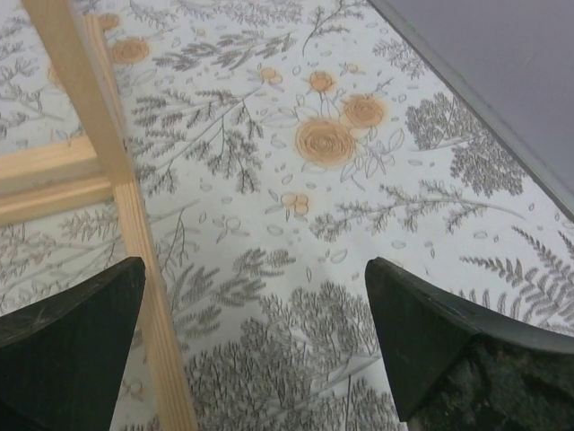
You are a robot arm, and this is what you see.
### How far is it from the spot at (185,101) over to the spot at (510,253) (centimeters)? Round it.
From the spot at (185,101) to the spot at (510,253) it is 23 cm.

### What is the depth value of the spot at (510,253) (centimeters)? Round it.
The distance between the lens and the spot at (510,253) is 24 cm.

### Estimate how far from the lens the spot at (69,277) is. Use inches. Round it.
The spot at (69,277) is at a depth of 8 in.

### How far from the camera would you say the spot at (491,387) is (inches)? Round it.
The spot at (491,387) appears at a camera distance of 3 in.

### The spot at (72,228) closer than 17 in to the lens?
Yes.

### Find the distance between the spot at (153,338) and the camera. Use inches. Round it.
The spot at (153,338) is at a depth of 7 in.

